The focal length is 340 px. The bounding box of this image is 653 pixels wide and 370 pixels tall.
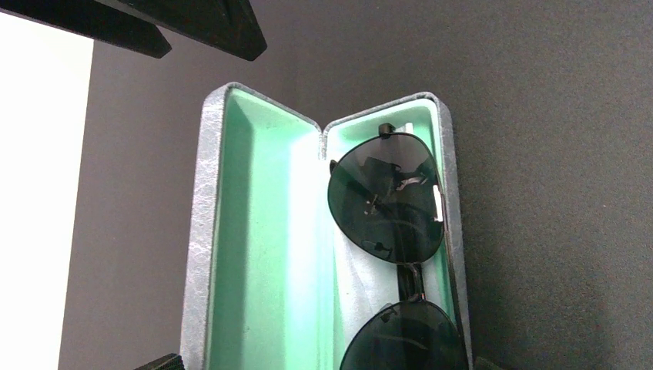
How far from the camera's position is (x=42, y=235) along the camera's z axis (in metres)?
0.50

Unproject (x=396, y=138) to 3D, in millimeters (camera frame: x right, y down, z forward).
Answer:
(29, -22, 148)

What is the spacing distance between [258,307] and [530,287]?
0.11 metres

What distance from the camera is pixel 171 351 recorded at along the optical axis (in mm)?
285

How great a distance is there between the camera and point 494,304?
133 mm

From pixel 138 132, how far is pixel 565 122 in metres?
0.41

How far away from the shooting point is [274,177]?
165mm

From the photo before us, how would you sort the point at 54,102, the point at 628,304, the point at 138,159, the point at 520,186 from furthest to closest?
the point at 54,102
the point at 138,159
the point at 520,186
the point at 628,304

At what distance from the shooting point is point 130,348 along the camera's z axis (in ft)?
1.10

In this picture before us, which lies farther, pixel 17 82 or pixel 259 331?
pixel 17 82

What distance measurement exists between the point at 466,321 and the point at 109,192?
448mm

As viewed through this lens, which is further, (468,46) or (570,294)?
(468,46)

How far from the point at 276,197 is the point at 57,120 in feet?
1.85

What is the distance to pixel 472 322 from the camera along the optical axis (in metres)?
0.14

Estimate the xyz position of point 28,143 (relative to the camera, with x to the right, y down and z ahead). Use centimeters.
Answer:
(-45.7, -6.6, 50.2)

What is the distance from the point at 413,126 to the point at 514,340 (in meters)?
0.10

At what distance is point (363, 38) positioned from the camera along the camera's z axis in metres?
0.19

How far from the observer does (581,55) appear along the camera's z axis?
4.93 inches

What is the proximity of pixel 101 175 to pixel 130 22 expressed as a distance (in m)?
0.34

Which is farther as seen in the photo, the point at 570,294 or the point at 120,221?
the point at 120,221

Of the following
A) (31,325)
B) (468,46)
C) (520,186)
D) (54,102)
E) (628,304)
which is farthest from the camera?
(54,102)

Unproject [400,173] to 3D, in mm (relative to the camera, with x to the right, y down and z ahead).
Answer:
(30, -6, 143)

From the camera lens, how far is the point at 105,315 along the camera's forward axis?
1.262 ft
